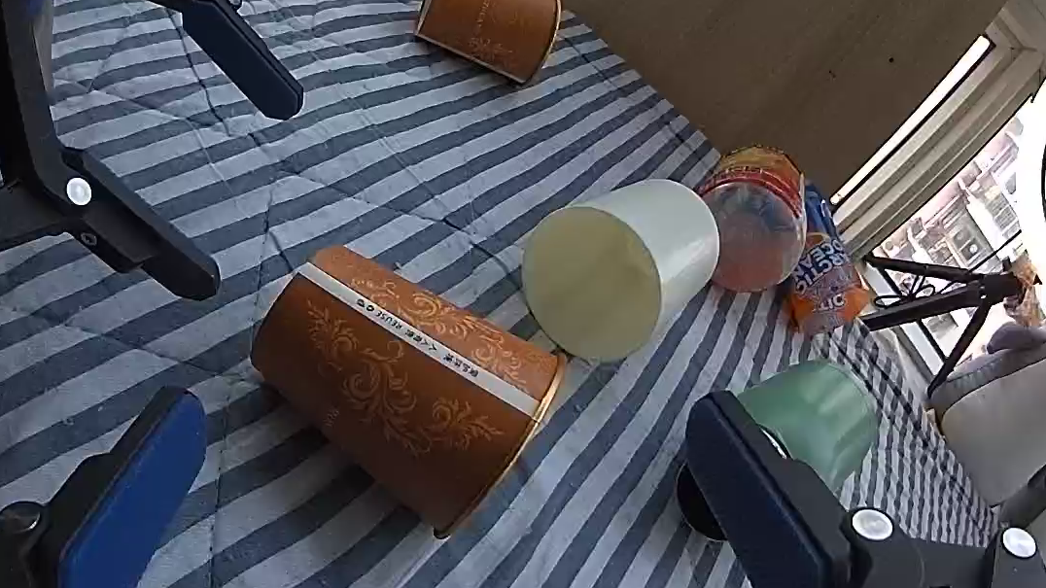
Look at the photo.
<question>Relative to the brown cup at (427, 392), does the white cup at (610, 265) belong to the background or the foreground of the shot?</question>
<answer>the background</answer>
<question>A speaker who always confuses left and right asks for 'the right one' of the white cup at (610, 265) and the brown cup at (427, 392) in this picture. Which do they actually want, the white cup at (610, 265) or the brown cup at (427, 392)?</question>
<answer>the brown cup</answer>
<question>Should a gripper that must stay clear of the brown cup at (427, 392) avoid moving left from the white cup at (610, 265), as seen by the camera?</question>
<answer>yes</answer>
